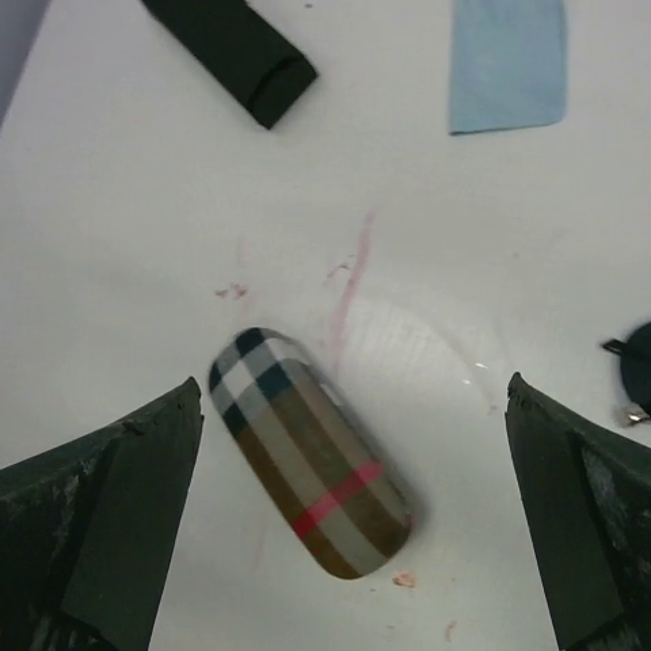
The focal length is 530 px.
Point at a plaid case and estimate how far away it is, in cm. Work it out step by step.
Position in the image: (293, 427)
Edge pixels: (236, 340), (382, 563)
Span in pixels = √((382 − 236)² + (563 − 340)²) = 267 px
Real span ≈ 15.1 cm
Depth = focal length × real span / span in pixels = 530 × 15.1 / 267 = 30.0 cm
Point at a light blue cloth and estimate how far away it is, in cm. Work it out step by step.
Position in the image: (507, 84)
Edge pixels: (450, 67), (564, 67)
Span in pixels = 564 − 450 = 114 px
Real span ≈ 7.0 cm
Depth = focal length × real span / span in pixels = 530 × 7.0 / 114 = 32.5 cm
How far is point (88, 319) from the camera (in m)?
0.409
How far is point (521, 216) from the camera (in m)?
0.311
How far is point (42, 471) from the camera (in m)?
0.088
